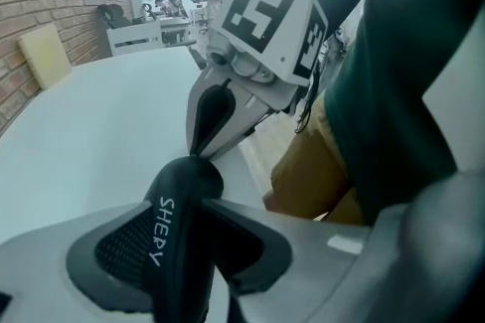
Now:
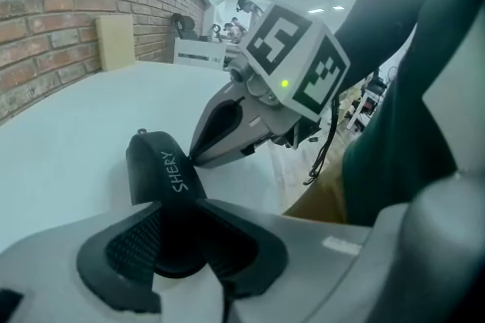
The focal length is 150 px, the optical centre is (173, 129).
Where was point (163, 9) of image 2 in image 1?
[86, 5]
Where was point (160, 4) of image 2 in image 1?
[81, 1]
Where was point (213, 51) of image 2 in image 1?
[150, 31]
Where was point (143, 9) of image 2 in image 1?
[65, 12]
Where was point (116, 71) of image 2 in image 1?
[56, 85]
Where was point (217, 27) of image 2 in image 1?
[147, 6]
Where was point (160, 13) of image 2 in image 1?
[84, 10]
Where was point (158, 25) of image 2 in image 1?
[85, 23]
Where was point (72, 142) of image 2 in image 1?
[38, 175]
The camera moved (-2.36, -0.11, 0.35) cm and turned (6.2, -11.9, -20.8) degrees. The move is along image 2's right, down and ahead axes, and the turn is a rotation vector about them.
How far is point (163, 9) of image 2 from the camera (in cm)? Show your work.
Match in image 1: (86, 5)
Lens distortion: too large to triangulate
Depth by eye ~ 96.0 cm
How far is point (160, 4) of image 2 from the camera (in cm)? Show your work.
Match in image 1: (81, 1)
Lens distortion: too large to triangulate
Depth by eye ~ 89.6 cm
